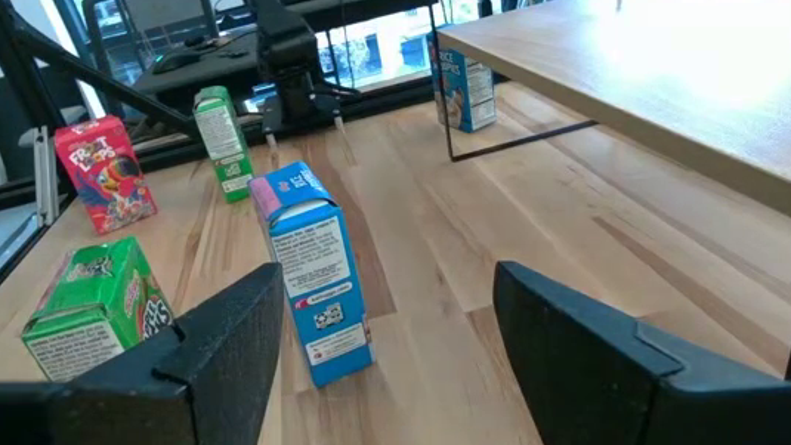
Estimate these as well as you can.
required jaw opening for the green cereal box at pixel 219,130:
42 millimeters
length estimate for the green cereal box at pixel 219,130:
136 millimeters
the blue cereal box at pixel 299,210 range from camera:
254 millimeters
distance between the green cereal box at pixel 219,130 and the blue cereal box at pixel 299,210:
322 millimeters
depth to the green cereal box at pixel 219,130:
541 millimeters
